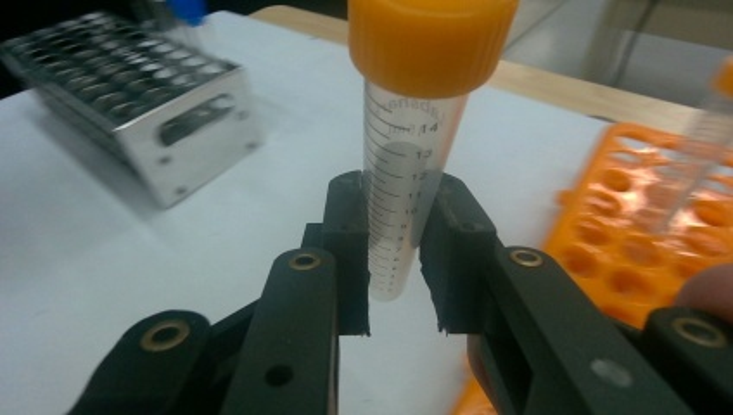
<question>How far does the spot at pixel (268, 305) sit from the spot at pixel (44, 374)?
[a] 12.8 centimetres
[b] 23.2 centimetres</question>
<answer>b</answer>
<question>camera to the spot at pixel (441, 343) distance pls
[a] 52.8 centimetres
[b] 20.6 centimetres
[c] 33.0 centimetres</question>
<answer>b</answer>
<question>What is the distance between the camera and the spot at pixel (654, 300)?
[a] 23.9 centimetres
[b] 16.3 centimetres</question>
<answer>b</answer>
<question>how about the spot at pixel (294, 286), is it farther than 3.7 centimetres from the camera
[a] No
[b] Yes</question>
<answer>b</answer>
